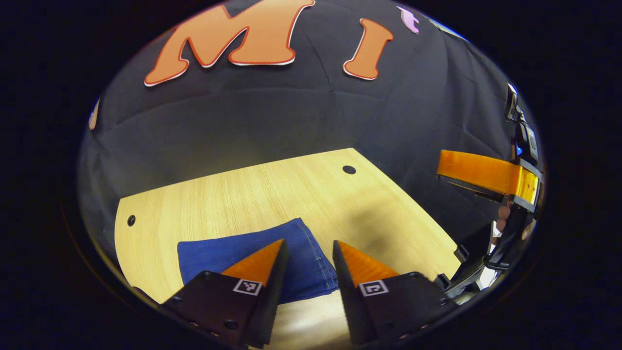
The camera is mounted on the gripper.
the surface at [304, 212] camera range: 43.5 cm.
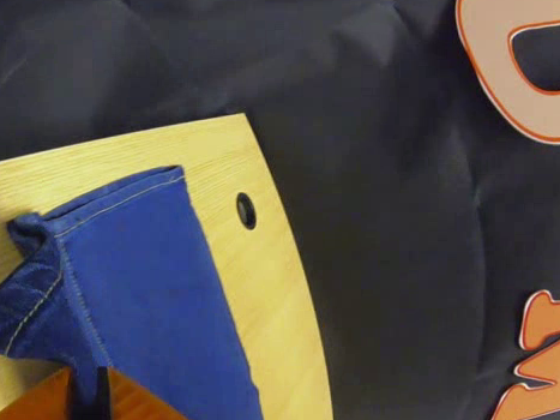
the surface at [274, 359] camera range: 56.9 cm.
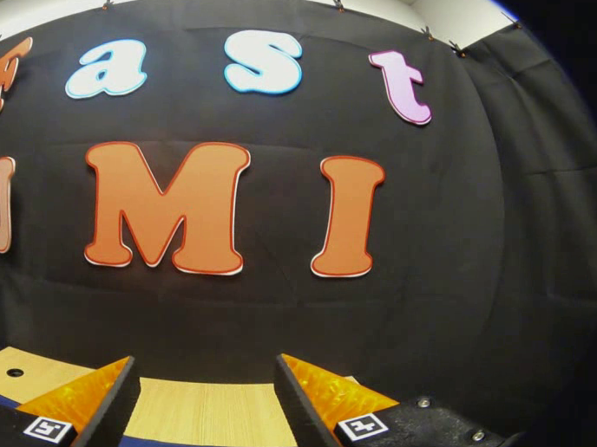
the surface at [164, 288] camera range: 54.1 cm.
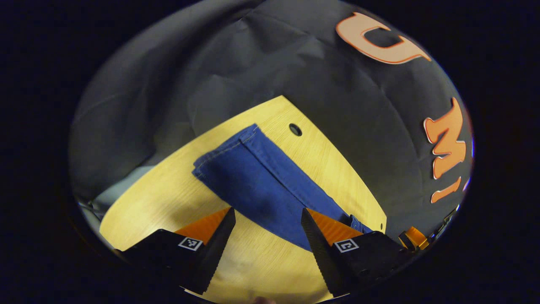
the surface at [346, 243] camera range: 6.1 cm.
